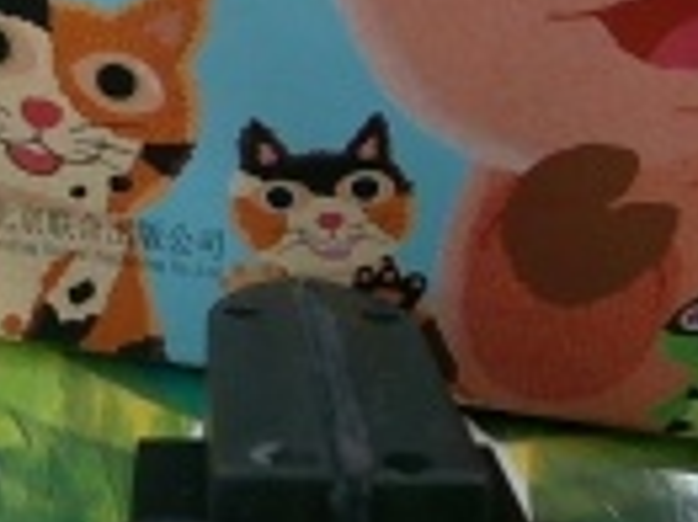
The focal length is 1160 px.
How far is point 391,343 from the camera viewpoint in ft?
0.284

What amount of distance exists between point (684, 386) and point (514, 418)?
1.6cm

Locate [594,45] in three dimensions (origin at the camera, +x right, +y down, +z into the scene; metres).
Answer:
(0.019, -0.017, 0.096)

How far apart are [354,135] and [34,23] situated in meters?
0.029

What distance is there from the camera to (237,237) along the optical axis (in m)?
0.108

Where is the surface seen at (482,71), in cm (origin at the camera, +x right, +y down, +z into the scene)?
(1.0, -1.5, 9.7)

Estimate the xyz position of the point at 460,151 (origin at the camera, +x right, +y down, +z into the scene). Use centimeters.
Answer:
(0.9, -0.9, 10.1)

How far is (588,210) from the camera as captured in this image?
10.4 cm

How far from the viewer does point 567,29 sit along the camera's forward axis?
9.5 cm

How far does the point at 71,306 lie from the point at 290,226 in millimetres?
24

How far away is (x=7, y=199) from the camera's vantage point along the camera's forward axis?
0.351 feet

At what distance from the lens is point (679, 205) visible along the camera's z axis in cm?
10.3

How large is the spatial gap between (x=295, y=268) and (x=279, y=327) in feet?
0.075

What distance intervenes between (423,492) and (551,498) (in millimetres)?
50

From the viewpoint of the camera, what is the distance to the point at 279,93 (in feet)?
0.327

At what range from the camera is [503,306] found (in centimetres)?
11.0

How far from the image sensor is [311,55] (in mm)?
98
